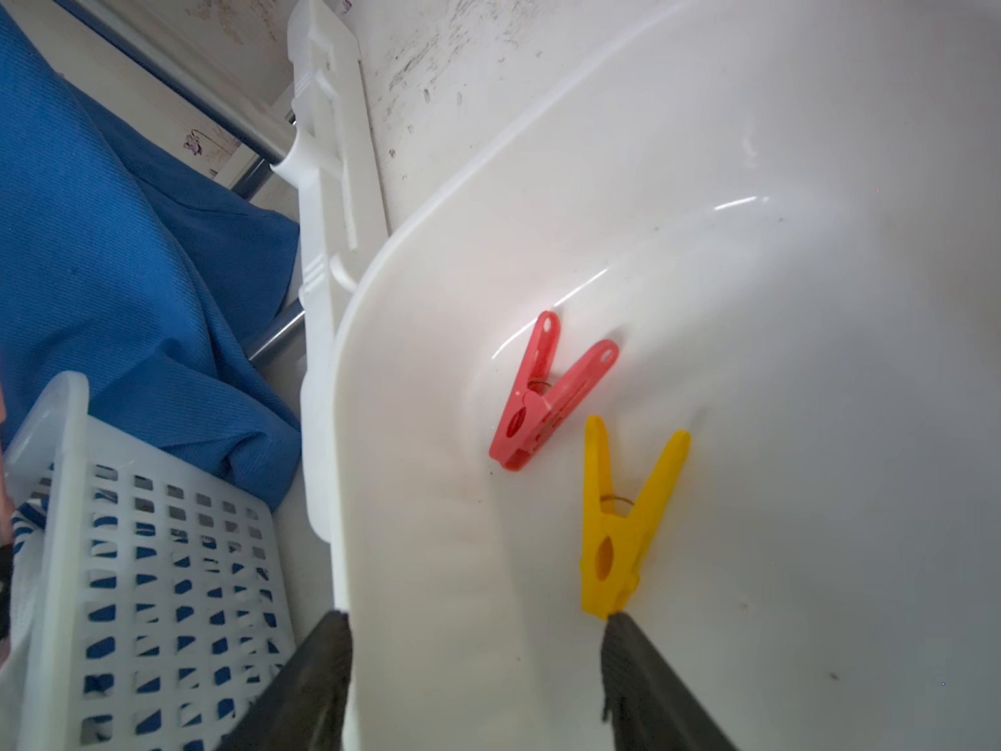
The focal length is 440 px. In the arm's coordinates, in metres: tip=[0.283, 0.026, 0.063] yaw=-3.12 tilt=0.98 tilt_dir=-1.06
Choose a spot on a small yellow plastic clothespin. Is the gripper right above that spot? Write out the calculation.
Small yellow plastic clothespin: at (617, 538)
Where the gripper would land: (576, 615)
Error right in the picture ≈ 0.018 m
Error up in the picture ≈ 0.021 m
Picture right, in the arm's axes = (cos(yaw), sin(yaw)) = (cos(-3.12), sin(-3.12)) = (-1.000, -0.022)
Picture up, in the arm's axes = (-sin(yaw), cos(yaw)) = (0.022, -1.000)
Move = error right × picture right + error up × picture up = 0.018 × (-1.000, -0.022) + 0.021 × (0.022, -1.000) = (-0.018, -0.021) m
New position = tip + move = (0.283, 0.026) + (-0.018, -0.021) = (0.265, 0.005) m
Length of the move = √((-0.018)² + (-0.021)²) = 0.028 m
Lined up (within 0.02 m)? 0.028 ≥ 0.02, so no
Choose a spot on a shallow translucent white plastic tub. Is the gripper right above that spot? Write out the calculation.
Shallow translucent white plastic tub: at (794, 196)
Where the gripper would land: (576, 615)
Error right in the picture ≈ 0.080 m
Error up in the picture ≈ 0.109 m
Picture right, in the arm's axes = (cos(yaw), sin(yaw)) = (cos(-3.12), sin(-3.12)) = (-1.000, -0.022)
Picture up, in the arm's axes = (-sin(yaw), cos(yaw)) = (0.022, -1.000)
Move = error right × picture right + error up × picture up = 0.080 × (-1.000, -0.022) + 0.109 × (0.022, -1.000) = (-0.078, -0.111) m
New position = tip + move = (0.283, 0.026) + (-0.078, -0.111) = (0.205, -0.085) m
Length of the move = √((-0.078)² + (-0.111)²) = 0.136 m
Lined up (within 0.02 m)? 0.136 ≥ 0.02, so no
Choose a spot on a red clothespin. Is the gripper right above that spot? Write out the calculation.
Red clothespin: at (539, 404)
Where the gripper would land: (576, 615)
Error right in the picture ≈ -0.004 m
Error up in the picture ≈ 0.063 m
Picture right, in the arm's axes = (cos(yaw), sin(yaw)) = (cos(-3.12), sin(-3.12)) = (-1.000, -0.022)
Picture up, in the arm's axes = (-sin(yaw), cos(yaw)) = (0.022, -1.000)
Move = error right × picture right + error up × picture up = -0.004 × (-1.000, -0.022) + 0.063 × (0.022, -1.000) = (0.005, -0.063) m
New position = tip + move = (0.283, 0.026) + (0.005, -0.063) = (0.288, -0.037) m
Length of the move = √(0.005² + (-0.063)²) = 0.063 m
Lined up (within 0.02 m)? 0.063 ≥ 0.02, so no
